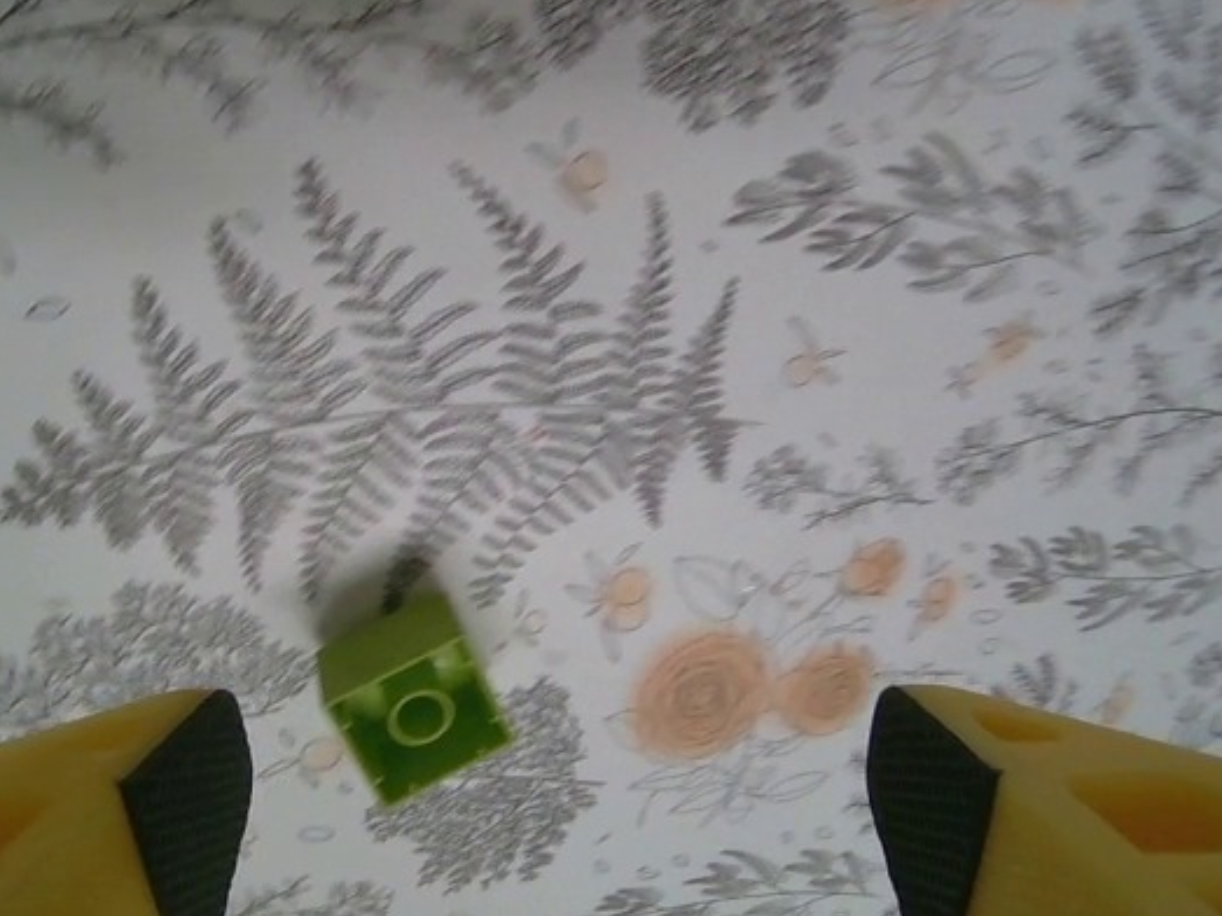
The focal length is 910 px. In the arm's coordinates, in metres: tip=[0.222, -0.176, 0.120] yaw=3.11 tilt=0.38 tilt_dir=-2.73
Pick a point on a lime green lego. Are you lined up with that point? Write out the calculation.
Lime green lego: at (405, 692)
Where the gripper would land: (377, 425)
Error right in the image ≈ 0.000 m
Error up in the image ≈ -0.051 m
Image right, in the arm's axes = (cos(yaw), sin(yaw)) = (cos(3.11), sin(3.11)) = (-1.000, 0.032)
Image up, in the arm's axes = (-sin(yaw), cos(yaw)) = (-0.032, -1.000)
Move = error right × image right + error up × image up = 0.000 × (-1.000, 0.032) + (-0.051) × (-0.032, -1.000) = (0.002, 0.051) m
New position = tip + move = (0.222, -0.176) + (0.002, 0.051) = (0.224, -0.125) m
Length of the move = √(0.002² + 0.051²) = 0.051 m
Lined up (within 0.02 m)? 0.051 ≥ 0.02, so no
